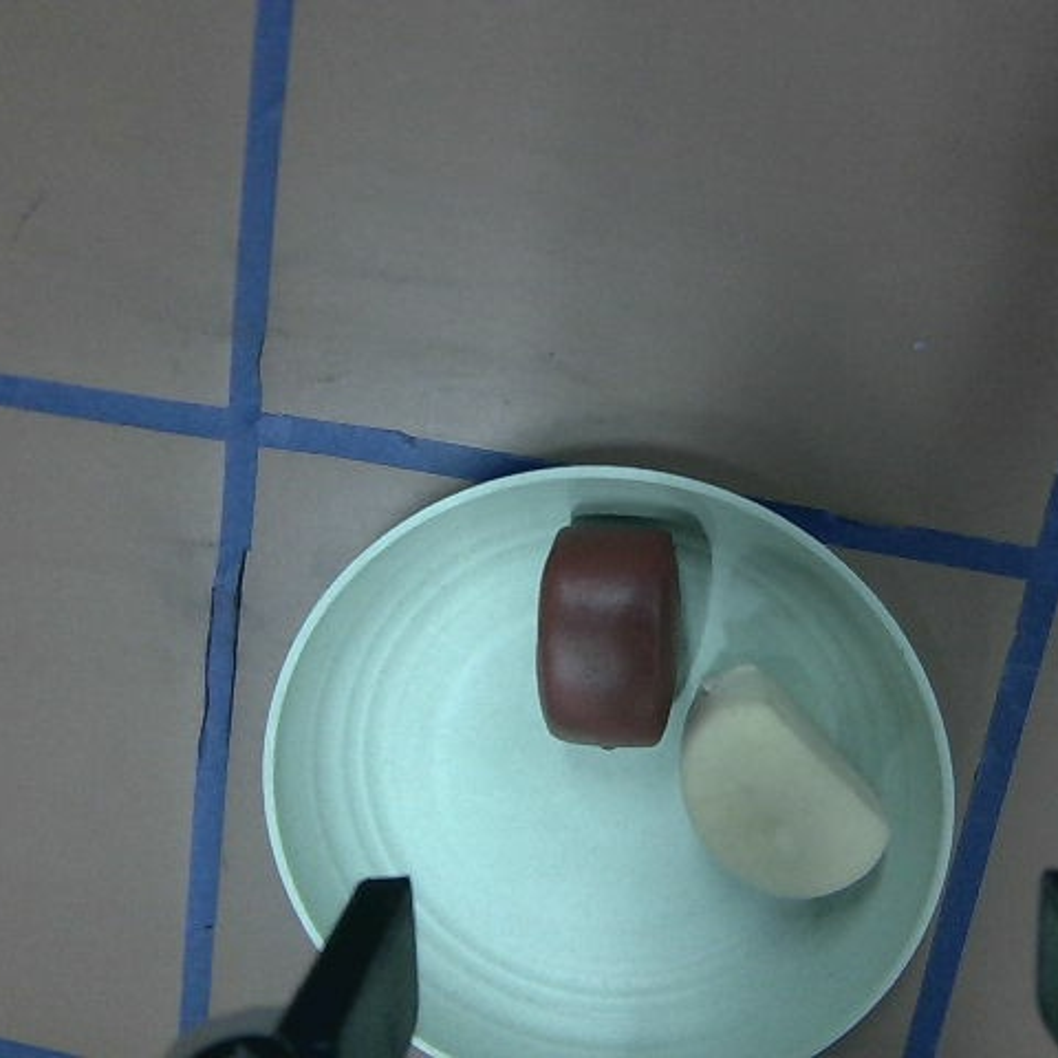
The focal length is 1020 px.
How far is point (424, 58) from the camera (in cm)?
28.1
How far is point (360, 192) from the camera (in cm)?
28.9
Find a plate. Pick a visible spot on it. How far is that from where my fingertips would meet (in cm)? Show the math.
Where the fingertips would meet: at (719, 898), depth ~ 16.0 cm
Plate: at (578, 920), depth ~ 32.7 cm
Ahead = object depth - fingertip depth = 32.7 - 16.0 = 16.7 cm
Right of the fingertips ~ -3.3 cm
Down from the fingertips ~ 6.8 cm
Total distance = sqrt(ahead**2 + right**2 + down**2) = sqrt(16.7**2 + (-3.3)**2 + 6.8**2) = 18.3 cm
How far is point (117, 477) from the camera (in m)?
0.312
